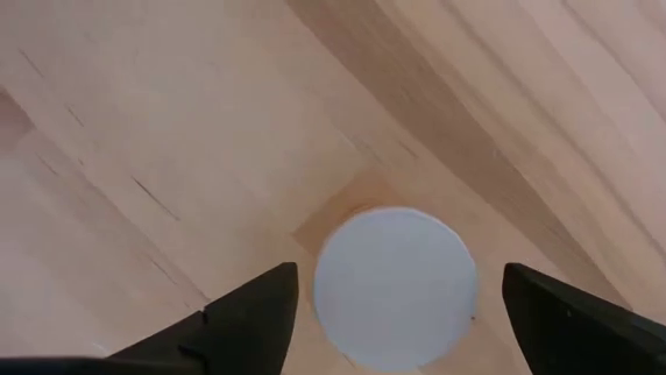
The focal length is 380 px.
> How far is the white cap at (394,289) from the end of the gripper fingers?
around 1.0 centimeters
